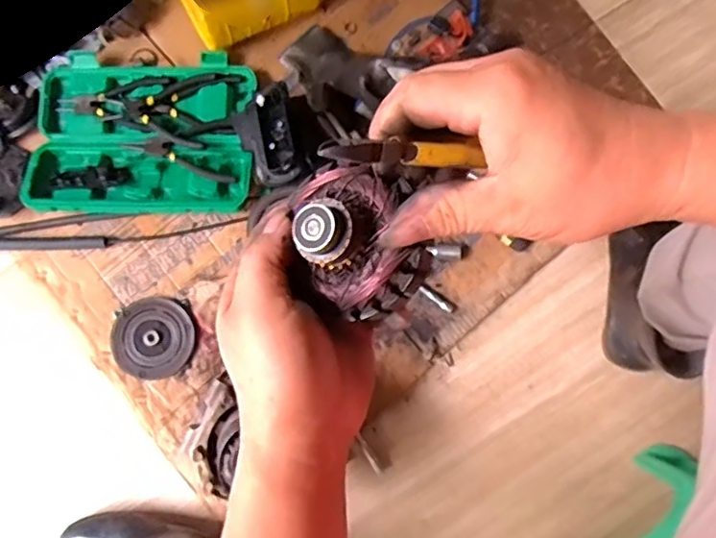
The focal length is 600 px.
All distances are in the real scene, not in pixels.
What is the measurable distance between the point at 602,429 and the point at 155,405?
57.6 cm

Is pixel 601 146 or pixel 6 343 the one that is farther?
pixel 6 343

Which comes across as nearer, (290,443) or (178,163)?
(290,443)

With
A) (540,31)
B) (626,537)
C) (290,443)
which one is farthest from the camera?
(540,31)

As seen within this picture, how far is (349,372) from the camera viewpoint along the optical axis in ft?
0.980

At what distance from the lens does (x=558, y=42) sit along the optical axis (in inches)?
32.69

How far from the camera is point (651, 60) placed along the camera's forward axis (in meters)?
0.838

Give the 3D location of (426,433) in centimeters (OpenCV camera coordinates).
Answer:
(8.8, 21.0, 76.1)

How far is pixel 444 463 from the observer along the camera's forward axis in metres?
0.757

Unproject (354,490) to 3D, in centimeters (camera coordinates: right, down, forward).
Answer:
(-0.4, 27.3, 73.5)

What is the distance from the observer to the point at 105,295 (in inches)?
31.82

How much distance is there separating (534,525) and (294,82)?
25.76 inches

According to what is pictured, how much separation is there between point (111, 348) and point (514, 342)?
53.0cm

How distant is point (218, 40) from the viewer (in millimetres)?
804

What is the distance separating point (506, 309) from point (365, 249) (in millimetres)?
540

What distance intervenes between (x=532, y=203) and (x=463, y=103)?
4.9 centimetres

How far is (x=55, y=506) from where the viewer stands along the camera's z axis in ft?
5.787

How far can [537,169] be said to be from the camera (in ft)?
0.775

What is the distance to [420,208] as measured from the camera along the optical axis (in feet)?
0.839

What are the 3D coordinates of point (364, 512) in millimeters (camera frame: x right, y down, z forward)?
(8, 299, 733)

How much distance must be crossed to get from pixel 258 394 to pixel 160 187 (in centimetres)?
60.6

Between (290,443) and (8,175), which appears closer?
(290,443)

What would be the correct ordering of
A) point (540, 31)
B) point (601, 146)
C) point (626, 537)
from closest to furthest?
point (601, 146) < point (626, 537) < point (540, 31)
